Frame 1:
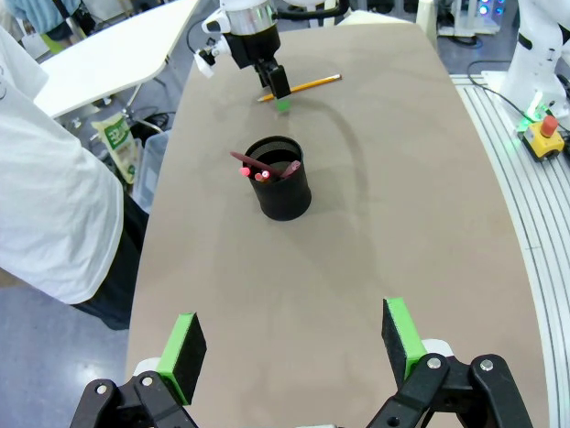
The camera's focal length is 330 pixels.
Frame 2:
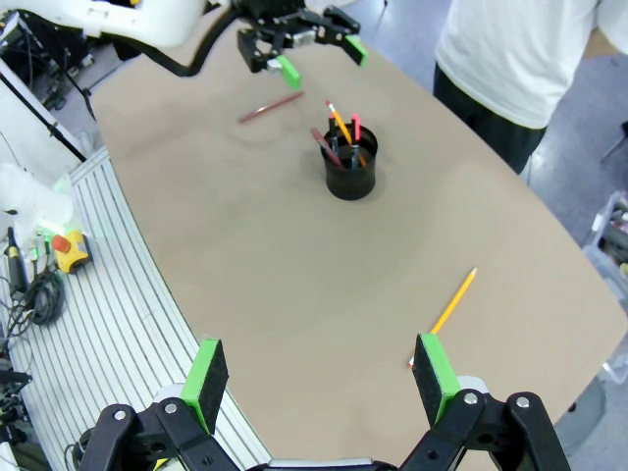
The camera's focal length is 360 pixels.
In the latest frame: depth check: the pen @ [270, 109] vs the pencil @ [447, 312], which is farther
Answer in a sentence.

The pen is the farther one.

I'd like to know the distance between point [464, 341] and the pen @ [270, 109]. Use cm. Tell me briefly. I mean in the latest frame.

Roughly 54.4 centimeters.

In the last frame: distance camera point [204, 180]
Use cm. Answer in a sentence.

It's roughly 62.8 centimeters from the lens.

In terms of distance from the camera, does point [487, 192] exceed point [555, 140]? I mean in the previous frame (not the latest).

No.

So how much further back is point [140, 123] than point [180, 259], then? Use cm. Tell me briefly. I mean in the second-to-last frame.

Just about 146.7 centimeters.

